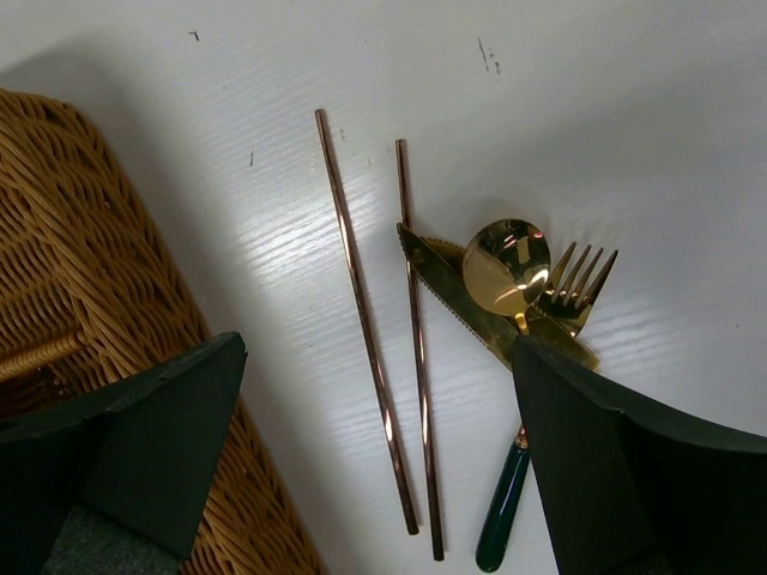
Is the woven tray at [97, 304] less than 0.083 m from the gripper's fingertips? No
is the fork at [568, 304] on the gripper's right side Yes
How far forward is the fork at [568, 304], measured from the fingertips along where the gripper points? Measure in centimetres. 5.2 cm
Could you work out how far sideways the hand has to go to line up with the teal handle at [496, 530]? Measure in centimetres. Right by 6.1 cm
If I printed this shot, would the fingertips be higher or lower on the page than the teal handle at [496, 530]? Higher
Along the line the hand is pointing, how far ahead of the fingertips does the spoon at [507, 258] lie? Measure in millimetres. 47 mm
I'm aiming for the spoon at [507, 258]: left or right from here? Right
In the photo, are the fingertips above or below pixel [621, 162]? Below
